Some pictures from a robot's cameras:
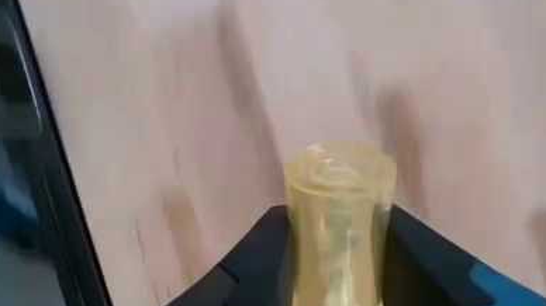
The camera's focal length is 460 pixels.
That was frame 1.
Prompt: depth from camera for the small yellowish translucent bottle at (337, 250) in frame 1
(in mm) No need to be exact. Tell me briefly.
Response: Looks like 93 millimeters.

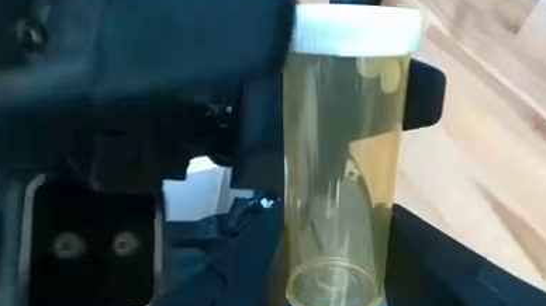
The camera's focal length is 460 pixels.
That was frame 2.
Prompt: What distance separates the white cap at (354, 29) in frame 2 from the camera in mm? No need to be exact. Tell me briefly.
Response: Maybe 77 millimeters.

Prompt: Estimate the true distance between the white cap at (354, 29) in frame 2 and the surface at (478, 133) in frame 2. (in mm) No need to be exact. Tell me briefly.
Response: ~444 millimeters

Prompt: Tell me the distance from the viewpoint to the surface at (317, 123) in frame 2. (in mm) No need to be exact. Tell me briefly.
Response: The surface at (317, 123) in frame 2 sits about 85 millimeters away.

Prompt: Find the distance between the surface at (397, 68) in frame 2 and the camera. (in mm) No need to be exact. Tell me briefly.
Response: Looks like 80 millimeters.

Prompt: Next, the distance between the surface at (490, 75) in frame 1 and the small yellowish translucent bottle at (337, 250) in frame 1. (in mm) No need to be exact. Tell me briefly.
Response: approx 118 millimeters

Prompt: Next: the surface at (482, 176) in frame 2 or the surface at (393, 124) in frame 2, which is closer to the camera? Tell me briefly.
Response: Closer: the surface at (393, 124) in frame 2

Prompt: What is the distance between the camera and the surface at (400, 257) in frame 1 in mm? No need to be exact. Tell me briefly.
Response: The surface at (400, 257) in frame 1 sits about 82 millimeters away.

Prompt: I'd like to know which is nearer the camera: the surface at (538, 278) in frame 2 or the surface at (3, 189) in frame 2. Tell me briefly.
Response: The surface at (3, 189) in frame 2 is the nearer one.

